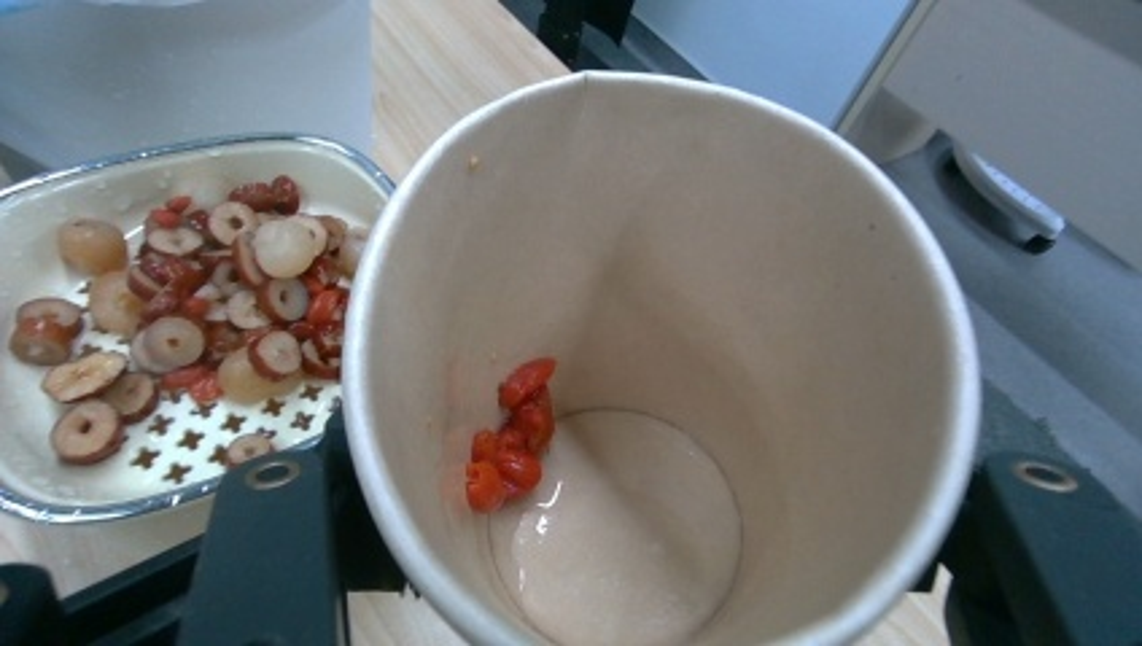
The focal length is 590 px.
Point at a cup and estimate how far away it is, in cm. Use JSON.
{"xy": [752, 270], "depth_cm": 11.8}
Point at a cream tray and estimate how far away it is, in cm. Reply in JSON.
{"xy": [82, 189], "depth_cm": 20.8}
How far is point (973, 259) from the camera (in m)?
1.555
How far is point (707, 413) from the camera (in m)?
0.165
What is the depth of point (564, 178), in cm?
11.0
